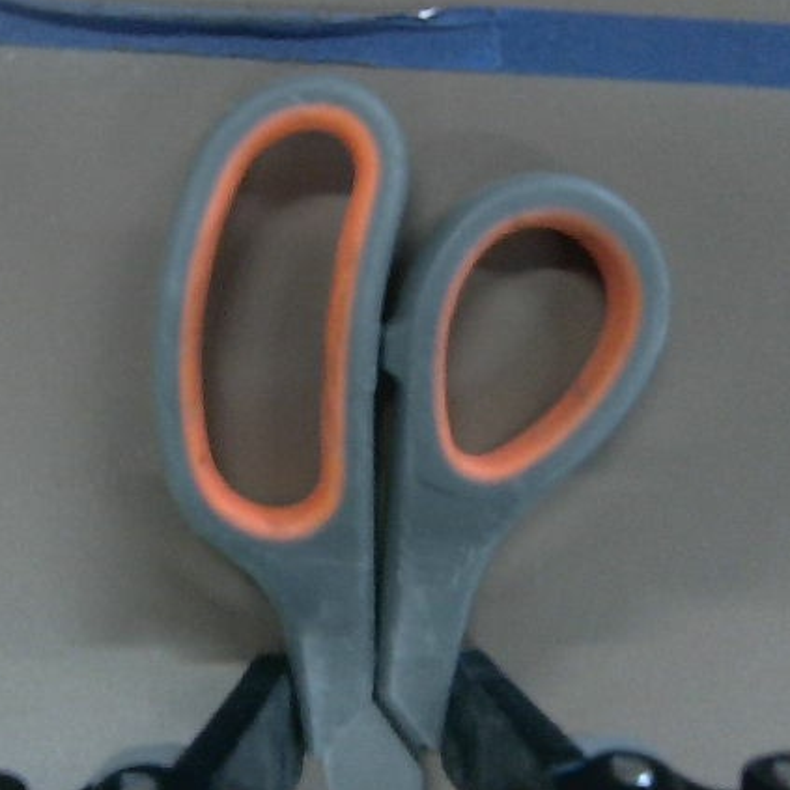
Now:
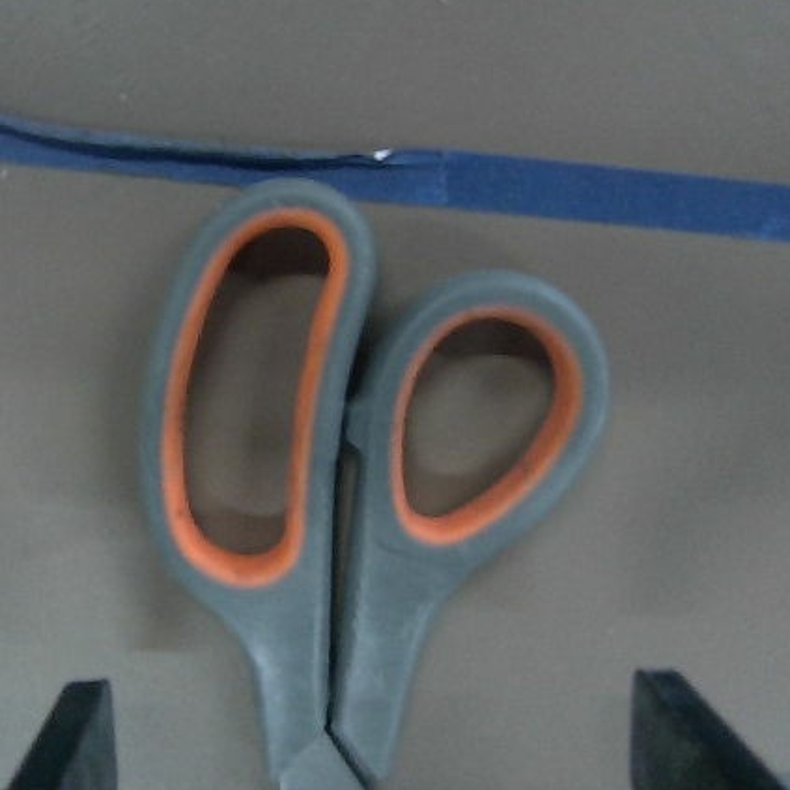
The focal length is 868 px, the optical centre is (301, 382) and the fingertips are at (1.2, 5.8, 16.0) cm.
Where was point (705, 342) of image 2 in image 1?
[782, 230]
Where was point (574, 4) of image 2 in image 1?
out of view
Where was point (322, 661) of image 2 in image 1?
[368, 618]
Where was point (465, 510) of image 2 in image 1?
[517, 442]
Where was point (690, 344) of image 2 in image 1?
[764, 234]
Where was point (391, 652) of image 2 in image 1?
[440, 604]
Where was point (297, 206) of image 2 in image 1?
[320, 101]
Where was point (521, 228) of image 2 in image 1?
[581, 98]
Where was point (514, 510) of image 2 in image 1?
[570, 439]
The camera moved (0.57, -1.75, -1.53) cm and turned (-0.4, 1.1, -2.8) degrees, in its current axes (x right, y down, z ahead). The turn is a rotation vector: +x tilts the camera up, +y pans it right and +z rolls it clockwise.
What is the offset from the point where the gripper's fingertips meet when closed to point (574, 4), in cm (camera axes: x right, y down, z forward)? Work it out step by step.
Match in image 1: out of view, so can't triangulate
Estimated depth ≈ 14.8 cm
Right of the camera = (x − centre x) × depth ÷ focal length = (574 − 301) × 14.8 ÷ 868 = 4.7 cm
Down from the camera = (y − centre y) × depth ÷ focal length = (4 − 382) × 14.8 ÷ 868 = -6.4 cm
Offset = (right, down, depth) − fingertips = (4.7, -6.4, 14.8) − (1.2, 5.8, 16.0) = (3.5, -12.2, -1.2) cm
Between the fingers? no
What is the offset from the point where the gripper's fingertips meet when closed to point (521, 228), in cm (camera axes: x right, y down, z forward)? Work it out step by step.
Match in image 1: (581, 98)
Lens distortion: small
Without the rotation = (581, 98) rotated by (0.4, -1.1, 2.8) degrees = (577, 107)
Shift in y = 107 − 228 = -121 px
Pixels from centre = 107 − 382 = -275 px
Depth = (focal length × move down − pixels from centre × move ahead) ÷ shift = (868 × (-1.75) − (-275) × (-1.53)) ÷ (-121) = (-1519 − 420.75) ÷ (-121) = -1939.75 ÷ (-121) = 16.0 cm
Right of the camera = (x − centre x) × depth ÷ focal length = (521 − 301) × 16.0 ÷ 868 = 4.1 cm
Down from the camera = (y − centre y) × depth ÷ focal length = (228 − 382) × 16.0 ÷ 868 = -2.8 cm
Offset = (right, down, depth) − fingertips = (4.1, -2.8, 16.0) − (1.2, 5.8, 16.0) = (2.9, -8.6, 0.0) cm
Between the fingers? no
